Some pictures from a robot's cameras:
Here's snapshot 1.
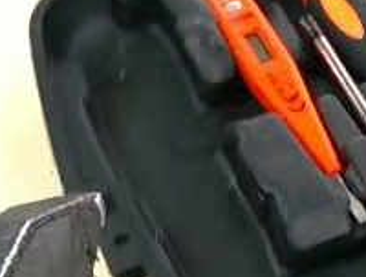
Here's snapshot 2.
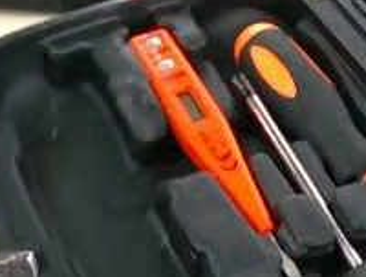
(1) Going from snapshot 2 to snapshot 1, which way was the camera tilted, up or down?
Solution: Down.
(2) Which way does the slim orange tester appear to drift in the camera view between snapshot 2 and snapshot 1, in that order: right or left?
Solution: Right.
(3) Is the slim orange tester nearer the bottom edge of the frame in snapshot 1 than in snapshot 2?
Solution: No.
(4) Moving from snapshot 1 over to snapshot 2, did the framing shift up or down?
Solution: Up.
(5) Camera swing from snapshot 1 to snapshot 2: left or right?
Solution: Right.
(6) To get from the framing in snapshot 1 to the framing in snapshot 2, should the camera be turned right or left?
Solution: Right.
